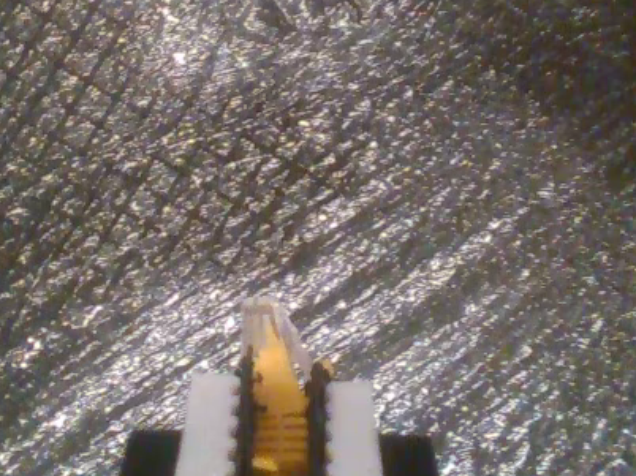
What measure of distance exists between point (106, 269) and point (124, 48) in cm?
6.4

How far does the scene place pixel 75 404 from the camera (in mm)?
286

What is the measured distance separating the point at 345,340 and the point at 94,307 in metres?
0.076

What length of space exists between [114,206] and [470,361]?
0.121m

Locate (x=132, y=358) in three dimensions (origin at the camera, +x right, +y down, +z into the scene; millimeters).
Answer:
(-55, 35, 285)

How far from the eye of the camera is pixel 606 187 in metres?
0.299

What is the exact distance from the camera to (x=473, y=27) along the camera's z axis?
0.911ft

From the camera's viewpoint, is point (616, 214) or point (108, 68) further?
point (616, 214)

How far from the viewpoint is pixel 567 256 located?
30.3 centimetres

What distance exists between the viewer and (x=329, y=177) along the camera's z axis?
11.08 inches

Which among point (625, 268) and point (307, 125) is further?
point (625, 268)

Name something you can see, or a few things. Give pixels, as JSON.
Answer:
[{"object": "clear plug", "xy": [271, 326]}]

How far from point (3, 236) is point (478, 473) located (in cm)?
16.6

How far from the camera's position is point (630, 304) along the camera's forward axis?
312 mm

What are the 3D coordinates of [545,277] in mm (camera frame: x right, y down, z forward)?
(70, 12, 303)

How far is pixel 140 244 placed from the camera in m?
0.276

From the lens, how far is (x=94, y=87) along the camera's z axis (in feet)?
0.860

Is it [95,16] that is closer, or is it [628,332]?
[95,16]
